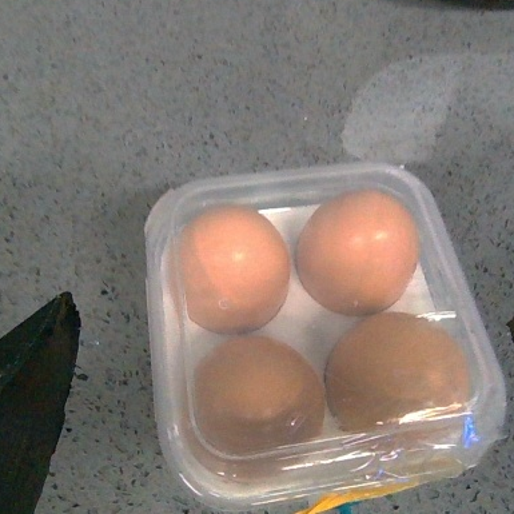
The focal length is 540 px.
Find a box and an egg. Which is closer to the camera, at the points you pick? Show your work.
Box: pixel (386, 457), depth ≈ 14.4 cm
Egg: pixel (359, 246), depth ≈ 17.4 cm
Compare the depths: 14.4 < 17.4
Answer: box
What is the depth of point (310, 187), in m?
0.181
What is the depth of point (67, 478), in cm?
17.8
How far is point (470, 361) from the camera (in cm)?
15.0
